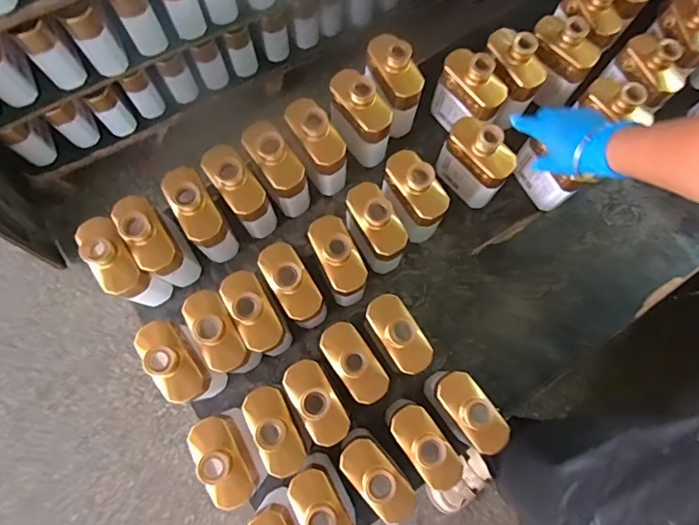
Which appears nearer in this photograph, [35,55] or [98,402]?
[35,55]

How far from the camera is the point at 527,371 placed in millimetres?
777

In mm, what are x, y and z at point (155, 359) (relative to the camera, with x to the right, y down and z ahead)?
(-246, 123, 626)

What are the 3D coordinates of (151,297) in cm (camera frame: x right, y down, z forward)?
(-31.6, 5.6, 78.9)

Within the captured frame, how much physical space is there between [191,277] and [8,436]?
0.627 m

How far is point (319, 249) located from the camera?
0.671 meters

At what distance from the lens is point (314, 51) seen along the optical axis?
3.751 ft

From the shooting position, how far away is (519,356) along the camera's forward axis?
78.4 cm

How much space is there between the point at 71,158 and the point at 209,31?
41.9cm

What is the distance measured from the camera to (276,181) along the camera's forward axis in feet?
2.332

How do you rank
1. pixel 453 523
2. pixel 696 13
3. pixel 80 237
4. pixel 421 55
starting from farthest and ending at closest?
pixel 421 55
pixel 453 523
pixel 696 13
pixel 80 237

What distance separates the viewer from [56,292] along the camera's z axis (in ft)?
3.645

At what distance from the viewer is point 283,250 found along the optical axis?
0.673 meters

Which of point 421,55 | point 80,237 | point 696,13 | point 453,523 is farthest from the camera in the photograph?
point 421,55

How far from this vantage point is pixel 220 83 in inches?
41.42

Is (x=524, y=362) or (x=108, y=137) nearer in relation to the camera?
(x=524, y=362)

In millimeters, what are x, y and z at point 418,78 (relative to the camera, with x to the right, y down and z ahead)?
(110, -289, 746)

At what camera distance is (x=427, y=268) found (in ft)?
2.679

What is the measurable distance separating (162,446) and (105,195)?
58.6cm

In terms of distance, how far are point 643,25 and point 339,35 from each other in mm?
661

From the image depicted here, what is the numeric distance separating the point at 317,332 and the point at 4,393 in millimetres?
765

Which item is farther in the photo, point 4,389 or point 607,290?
point 4,389

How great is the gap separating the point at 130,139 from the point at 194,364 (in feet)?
2.119
